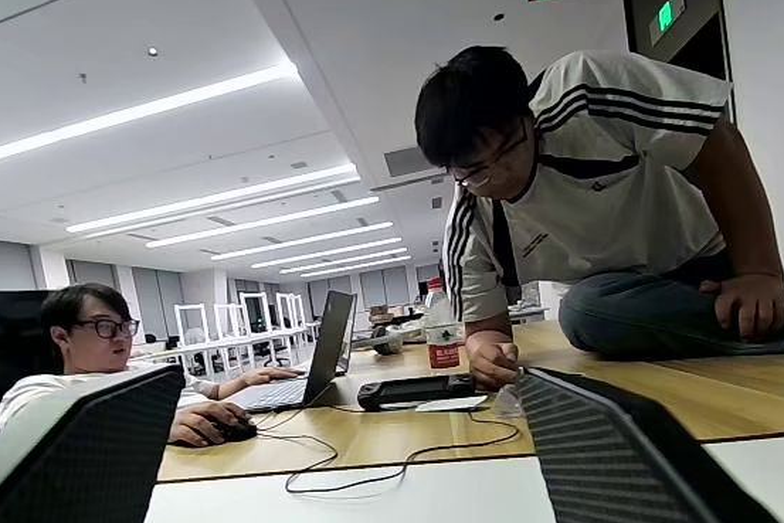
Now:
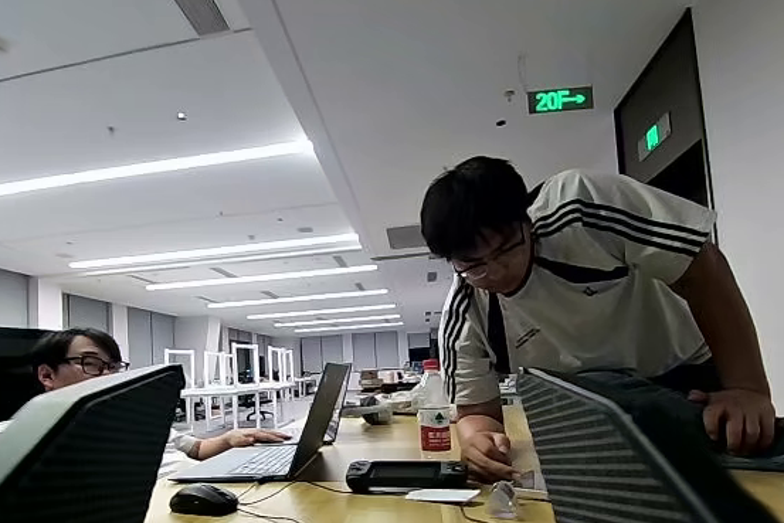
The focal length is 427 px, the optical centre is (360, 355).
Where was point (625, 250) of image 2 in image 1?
[635, 136]
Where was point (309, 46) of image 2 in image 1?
out of view
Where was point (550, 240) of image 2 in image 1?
[555, 134]
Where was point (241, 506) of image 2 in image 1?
[260, 431]
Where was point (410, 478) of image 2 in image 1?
[419, 392]
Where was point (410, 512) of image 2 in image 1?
[420, 421]
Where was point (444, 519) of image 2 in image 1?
[452, 424]
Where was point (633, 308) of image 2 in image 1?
[643, 201]
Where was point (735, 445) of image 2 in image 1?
[747, 331]
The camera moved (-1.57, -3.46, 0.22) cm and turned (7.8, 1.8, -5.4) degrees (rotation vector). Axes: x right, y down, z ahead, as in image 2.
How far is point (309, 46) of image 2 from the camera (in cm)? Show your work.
Same point in image 1: out of view, so can't triangulate
Depth by eye ≈ 209.2 cm
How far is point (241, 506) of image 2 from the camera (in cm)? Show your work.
Same point in image 1: (260, 431)
Lens distortion: small
With the camera's turn undone = (260, 431) rotated by (-7.8, -1.8, 5.4) degrees = (232, 483)
Parallax in y = 483 − 506 = -23 px
Pixels from centre = 483 − 355 = 128 px
Depth = (focal length × move down − pixels from centre × move ahead) ÷ parallax = (427 × (-3.46) − 128 × 0.22) ÷ (-23) = (-1477.42 − 28.16) ÷ (-23) = -1505.58 ÷ (-23) = 65.5 cm
